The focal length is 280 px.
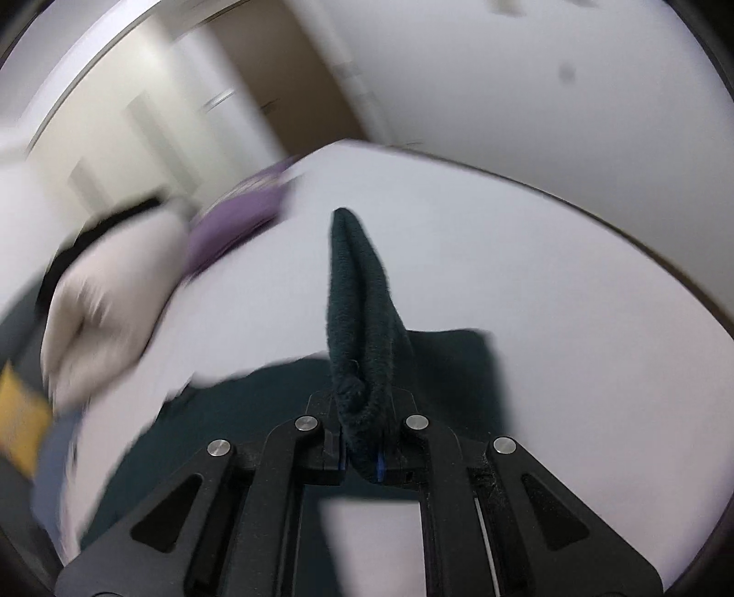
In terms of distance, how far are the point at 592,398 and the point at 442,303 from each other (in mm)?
202

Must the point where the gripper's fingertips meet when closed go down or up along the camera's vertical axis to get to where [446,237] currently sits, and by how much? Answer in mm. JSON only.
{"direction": "up", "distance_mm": 133}

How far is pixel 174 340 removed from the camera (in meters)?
0.638

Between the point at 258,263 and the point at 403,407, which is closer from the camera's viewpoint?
the point at 403,407

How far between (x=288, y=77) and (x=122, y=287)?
2.290 m

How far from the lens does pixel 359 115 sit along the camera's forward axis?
2284 millimetres

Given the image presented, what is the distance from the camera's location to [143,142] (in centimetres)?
164.9

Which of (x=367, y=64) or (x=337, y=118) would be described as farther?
(x=337, y=118)

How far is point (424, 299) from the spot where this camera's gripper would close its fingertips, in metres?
0.232

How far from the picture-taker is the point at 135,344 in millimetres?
675

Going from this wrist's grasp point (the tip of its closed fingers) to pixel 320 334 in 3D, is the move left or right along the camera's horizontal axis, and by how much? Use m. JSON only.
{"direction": "left", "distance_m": 0.062}

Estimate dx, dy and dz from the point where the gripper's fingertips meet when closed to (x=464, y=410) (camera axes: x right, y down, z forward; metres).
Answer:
(0.085, 0.057, 0.093)

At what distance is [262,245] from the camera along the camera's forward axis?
0.748m

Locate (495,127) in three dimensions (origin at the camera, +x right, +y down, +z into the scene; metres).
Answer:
(0.595, -0.787, 1.015)

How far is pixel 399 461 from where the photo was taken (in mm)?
66

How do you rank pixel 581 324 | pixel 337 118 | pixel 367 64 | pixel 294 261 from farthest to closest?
pixel 337 118
pixel 367 64
pixel 294 261
pixel 581 324

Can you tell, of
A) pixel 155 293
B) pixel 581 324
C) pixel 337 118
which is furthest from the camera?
pixel 337 118

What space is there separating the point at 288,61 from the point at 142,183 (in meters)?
1.703

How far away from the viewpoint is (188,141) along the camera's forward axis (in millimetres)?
1901

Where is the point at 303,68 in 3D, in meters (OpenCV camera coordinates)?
(-0.538, -2.074, 1.858)

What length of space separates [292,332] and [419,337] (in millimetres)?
209

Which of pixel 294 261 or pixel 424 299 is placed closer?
pixel 424 299

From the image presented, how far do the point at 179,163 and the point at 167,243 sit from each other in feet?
5.461

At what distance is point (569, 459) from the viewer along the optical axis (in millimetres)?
155

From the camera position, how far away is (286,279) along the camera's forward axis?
54.7cm

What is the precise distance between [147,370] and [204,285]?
0.322 m

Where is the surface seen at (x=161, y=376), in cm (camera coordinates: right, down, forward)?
(-49.6, 18.4, 55.1)
